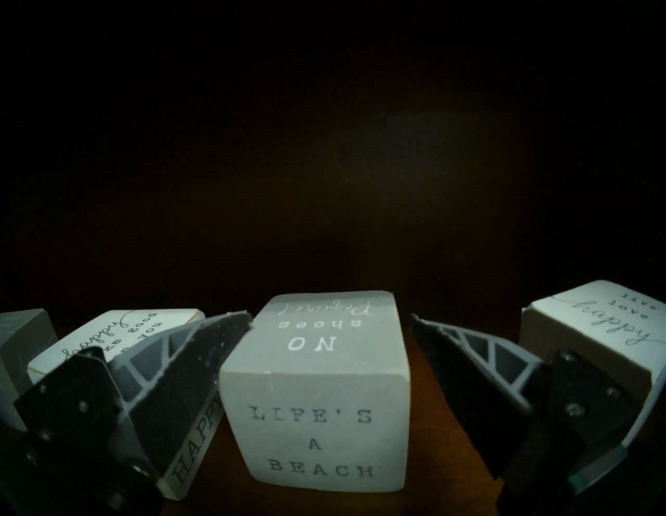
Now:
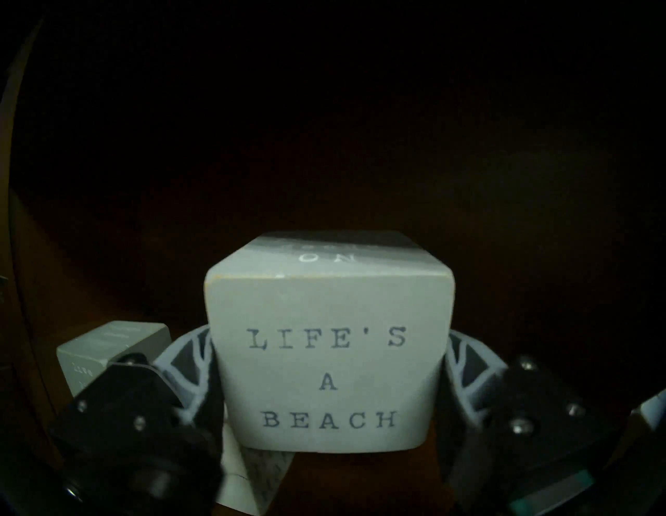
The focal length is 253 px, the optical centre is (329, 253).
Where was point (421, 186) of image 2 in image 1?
[306, 143]
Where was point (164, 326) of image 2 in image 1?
[42, 311]
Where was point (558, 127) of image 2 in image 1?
[429, 90]
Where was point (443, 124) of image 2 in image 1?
[326, 83]
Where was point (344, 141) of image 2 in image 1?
[228, 97]
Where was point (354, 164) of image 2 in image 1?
[239, 121]
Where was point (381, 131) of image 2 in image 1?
[266, 88]
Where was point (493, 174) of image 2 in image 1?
[371, 132]
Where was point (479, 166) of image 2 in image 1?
[358, 124]
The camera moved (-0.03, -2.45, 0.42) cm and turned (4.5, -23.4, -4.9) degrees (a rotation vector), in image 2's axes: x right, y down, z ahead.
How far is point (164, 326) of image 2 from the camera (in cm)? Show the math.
Same point in image 1: (42, 311)
Lens distortion: too large to triangulate
Estimated depth ≈ 22.5 cm
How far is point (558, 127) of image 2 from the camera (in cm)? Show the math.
Same point in image 1: (429, 90)
Lens distortion: too large to triangulate
Estimated depth ≈ 18.4 cm
